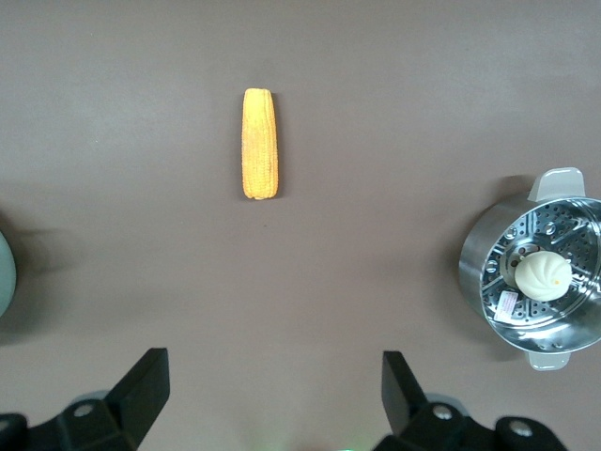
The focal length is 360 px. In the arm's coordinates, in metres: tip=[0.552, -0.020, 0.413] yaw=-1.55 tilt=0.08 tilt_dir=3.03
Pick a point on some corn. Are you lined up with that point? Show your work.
Corn: at (259, 141)
Spot straight below the gripper: (296, 212)
Gap right in the picture ≈ -0.050 m
Gap up in the picture ≈ 0.108 m
Picture right, in the arm's axes = (cos(yaw), sin(yaw)) = (cos(-1.55), sin(-1.55)) = (0.021, -1.000)
Picture up, in the arm's axes = (-sin(yaw), cos(yaw)) = (1.000, 0.021)
Move = gap right · picture right + gap up · picture up = -0.050 · (0.021, -1.000) + 0.108 · (1.000, 0.021) = (0.107, 0.052) m
New position = tip + move = (0.552, -0.020) + (0.107, 0.052) = (0.659, 0.032) m
Length of the move = √(0.107² + 0.052²) = 0.119 m
Lined up (within 0.02 m)? 0.119 ≥ 0.02, so no
